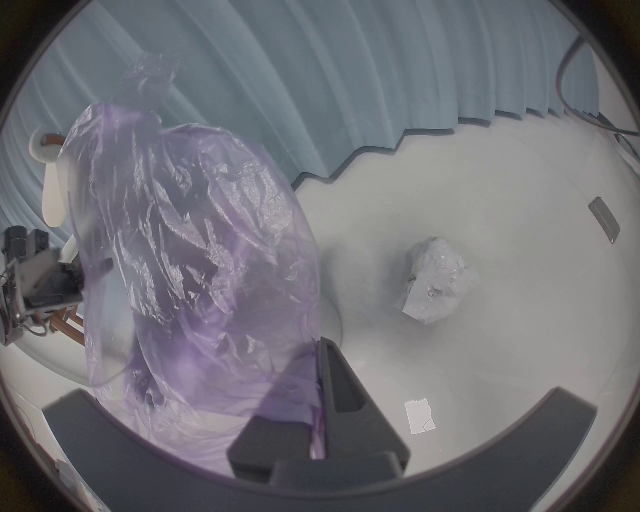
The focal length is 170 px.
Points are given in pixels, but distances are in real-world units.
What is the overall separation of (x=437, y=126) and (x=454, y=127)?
0.179ft

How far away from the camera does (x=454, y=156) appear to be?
35.1cm

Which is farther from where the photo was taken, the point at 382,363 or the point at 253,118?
the point at 253,118

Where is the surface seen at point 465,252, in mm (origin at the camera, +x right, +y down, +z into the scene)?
(257, -9, 248)

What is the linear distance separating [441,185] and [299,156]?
390 millimetres

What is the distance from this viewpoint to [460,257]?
0.197m

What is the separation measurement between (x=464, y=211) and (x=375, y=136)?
328 millimetres

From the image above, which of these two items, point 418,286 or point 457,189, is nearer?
point 418,286

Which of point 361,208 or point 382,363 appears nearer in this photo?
point 382,363

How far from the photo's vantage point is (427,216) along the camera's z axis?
313 millimetres

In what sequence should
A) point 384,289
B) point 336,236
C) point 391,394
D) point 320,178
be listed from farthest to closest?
1. point 320,178
2. point 336,236
3. point 384,289
4. point 391,394

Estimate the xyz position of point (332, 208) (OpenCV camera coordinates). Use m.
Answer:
(0.035, -0.122, 0.429)

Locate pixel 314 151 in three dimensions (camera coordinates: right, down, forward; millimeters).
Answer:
(-11, -273, 407)

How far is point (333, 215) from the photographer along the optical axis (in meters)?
0.416

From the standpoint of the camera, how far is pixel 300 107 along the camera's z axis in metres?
0.317

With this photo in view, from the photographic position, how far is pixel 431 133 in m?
0.432

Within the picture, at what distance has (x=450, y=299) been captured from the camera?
0.657 feet

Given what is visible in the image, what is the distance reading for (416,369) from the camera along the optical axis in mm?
201

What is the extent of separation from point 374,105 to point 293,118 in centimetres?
21.1

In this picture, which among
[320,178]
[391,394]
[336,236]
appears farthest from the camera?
[320,178]

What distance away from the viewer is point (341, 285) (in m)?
0.321

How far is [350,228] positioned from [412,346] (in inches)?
10.33

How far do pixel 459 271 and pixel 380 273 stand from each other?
0.439 feet
